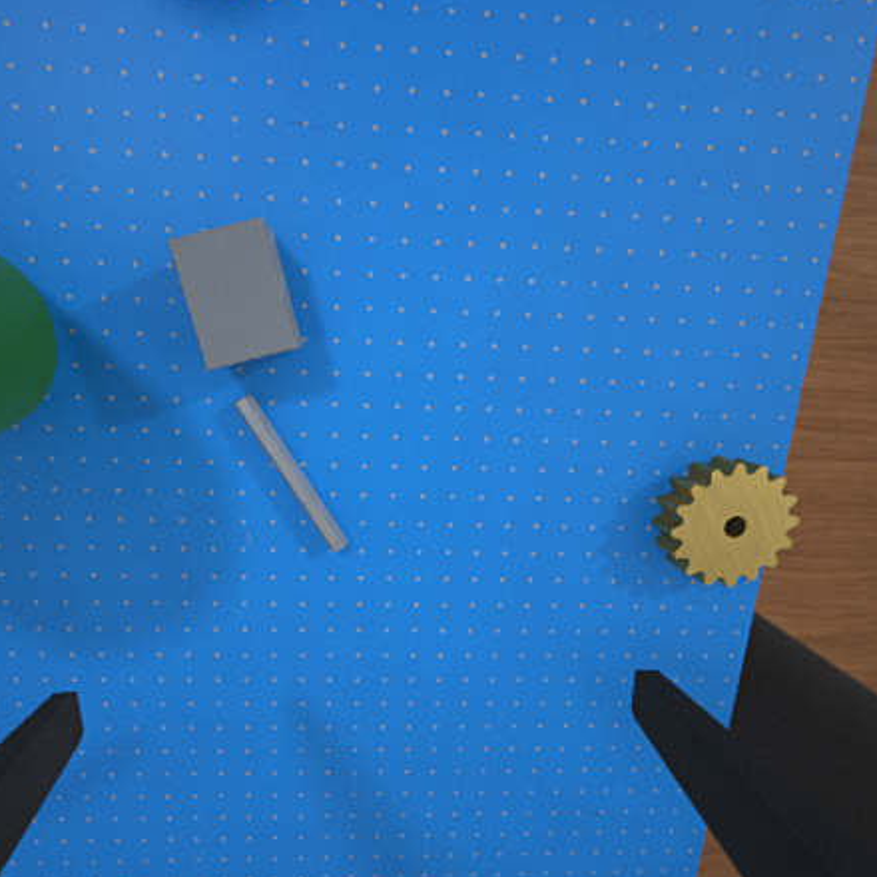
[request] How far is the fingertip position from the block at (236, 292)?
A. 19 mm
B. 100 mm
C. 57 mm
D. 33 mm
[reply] B
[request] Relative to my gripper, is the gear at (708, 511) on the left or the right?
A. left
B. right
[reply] B
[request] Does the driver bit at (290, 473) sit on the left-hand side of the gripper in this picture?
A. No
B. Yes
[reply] B
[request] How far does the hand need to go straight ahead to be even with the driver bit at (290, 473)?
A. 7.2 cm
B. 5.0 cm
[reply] A
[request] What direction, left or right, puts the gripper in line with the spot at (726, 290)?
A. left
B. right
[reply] B
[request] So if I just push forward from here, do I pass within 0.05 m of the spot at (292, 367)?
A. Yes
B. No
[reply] B
